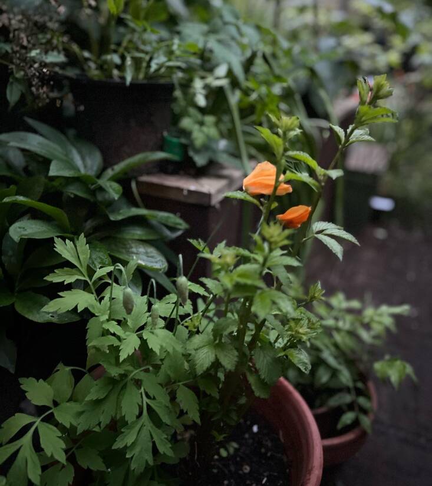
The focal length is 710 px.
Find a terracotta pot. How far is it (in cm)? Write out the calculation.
Pixel: (345, 439)
Edge pixels: (324, 465), (371, 382)
Size in the image = √((371 - 324)² + (465 - 382)²) = 95 px
True size ≈ 16.5 cm
Depth = focal length · true size / size in the image = 710 · 16.5 / 95 = 123.3 cm
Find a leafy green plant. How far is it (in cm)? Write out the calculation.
Pixel: (349, 357)
Edge pixels: (337, 428), (363, 303)
Size in the image = √((363 - 337)² + (428 - 303)²) = 128 px
True size ≈ 23.4 cm
Depth = focal length · true size / size in the image = 710 · 23.4 / 128 = 129.8 cm
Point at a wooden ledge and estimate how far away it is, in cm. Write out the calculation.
Pixel: (193, 185)
Edge pixels: (138, 188), (241, 181)
Size in the image = √((241 - 138)² + (188 - 181)²) = 103 px
True size ≈ 18.3 cm
Depth = focal length · true size / size in the image = 710 · 18.3 / 103 = 126.1 cm
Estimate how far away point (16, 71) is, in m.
1.134
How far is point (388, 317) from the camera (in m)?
1.279
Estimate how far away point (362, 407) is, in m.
1.255
